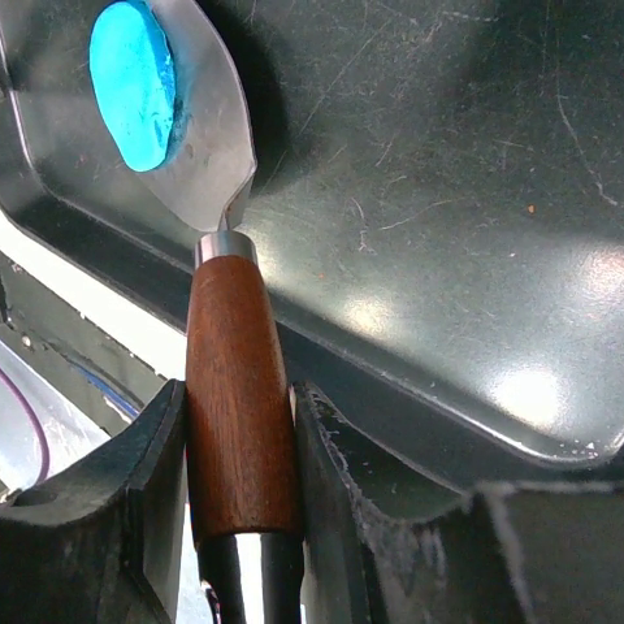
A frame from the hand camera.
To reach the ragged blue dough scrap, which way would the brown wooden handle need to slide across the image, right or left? left
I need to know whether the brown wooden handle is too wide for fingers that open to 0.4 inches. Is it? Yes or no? yes
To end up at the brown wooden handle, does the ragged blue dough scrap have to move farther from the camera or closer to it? closer
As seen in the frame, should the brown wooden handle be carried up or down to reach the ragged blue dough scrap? up
